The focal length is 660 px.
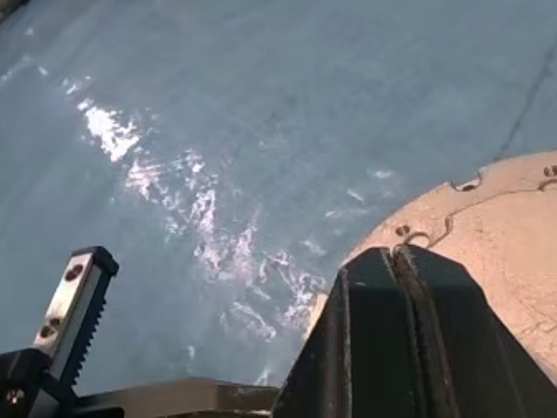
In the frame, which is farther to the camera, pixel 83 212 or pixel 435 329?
pixel 83 212

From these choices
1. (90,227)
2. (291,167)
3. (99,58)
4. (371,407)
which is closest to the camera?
(371,407)

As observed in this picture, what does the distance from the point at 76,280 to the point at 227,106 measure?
0.153 metres

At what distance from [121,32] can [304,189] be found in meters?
0.312

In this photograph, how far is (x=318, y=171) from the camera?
0.246 m

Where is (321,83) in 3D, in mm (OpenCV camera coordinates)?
(19, -55, 284)

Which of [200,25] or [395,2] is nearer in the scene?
[395,2]

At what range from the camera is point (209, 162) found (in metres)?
0.296

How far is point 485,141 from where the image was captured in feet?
0.671

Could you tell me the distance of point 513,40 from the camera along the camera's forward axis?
8.96 inches

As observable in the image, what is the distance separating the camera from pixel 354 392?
64 mm

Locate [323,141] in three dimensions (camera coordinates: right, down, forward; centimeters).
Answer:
(1.8, -2.6, 25.6)

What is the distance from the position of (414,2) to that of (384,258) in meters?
0.218

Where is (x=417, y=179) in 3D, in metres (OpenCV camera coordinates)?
(0.046, -0.010, 0.212)

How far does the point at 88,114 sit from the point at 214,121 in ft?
0.449

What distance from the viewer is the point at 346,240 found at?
214mm

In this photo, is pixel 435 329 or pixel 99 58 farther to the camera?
pixel 99 58

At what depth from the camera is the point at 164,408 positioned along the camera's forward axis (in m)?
0.160

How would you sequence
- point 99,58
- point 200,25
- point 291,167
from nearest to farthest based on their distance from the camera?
point 291,167 → point 200,25 → point 99,58

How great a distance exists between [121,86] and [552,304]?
1.196 feet

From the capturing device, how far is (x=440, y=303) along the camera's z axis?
76 mm

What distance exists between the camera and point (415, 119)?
231mm
